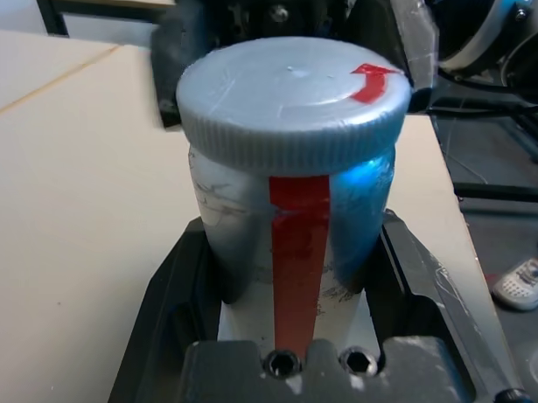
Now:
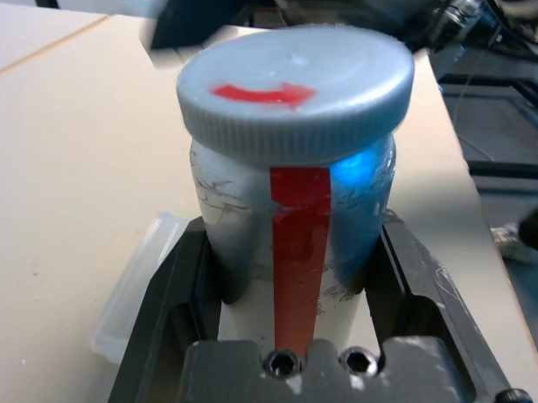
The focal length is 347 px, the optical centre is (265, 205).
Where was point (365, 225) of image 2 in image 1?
on the gripper
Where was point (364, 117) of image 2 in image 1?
moved
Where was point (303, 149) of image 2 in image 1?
moved
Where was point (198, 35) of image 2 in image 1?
hidden
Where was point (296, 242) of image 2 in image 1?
moved
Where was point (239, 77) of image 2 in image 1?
moved
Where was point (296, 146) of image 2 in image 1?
moved
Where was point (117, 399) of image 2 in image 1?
on the gripper
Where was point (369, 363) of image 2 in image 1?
on the gripper
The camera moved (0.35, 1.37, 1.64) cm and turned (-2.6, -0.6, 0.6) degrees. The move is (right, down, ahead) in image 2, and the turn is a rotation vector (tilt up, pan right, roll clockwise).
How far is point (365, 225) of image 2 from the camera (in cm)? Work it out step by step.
Same point in image 1: it moves with the camera, so can't triangulate
Depth by eye ≈ 8.3 cm
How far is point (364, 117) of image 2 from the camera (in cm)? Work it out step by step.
Same point in image 1: it moved, so can't triangulate
Depth by eye ≈ 6.4 cm
